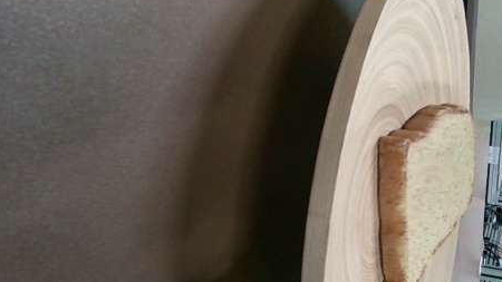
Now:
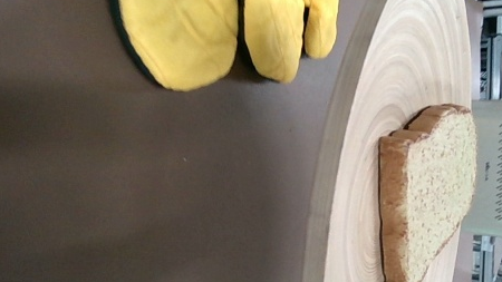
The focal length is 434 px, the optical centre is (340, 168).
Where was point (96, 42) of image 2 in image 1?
out of view
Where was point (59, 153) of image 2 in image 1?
out of view
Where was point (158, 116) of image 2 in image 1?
out of view
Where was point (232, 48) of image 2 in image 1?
out of view
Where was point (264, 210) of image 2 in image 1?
[290, 1]
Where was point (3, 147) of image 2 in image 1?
out of view
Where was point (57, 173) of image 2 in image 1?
out of view
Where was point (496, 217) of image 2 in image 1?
out of view
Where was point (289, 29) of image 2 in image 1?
out of view
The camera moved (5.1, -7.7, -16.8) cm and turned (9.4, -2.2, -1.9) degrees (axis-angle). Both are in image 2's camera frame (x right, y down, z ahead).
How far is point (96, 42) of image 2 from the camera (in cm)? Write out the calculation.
Match in image 1: out of view, so can't triangulate
Depth by eye ≈ 22.4 cm
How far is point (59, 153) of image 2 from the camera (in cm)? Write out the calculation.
Match in image 1: out of view, so can't triangulate
Depth by eye ≈ 21.0 cm
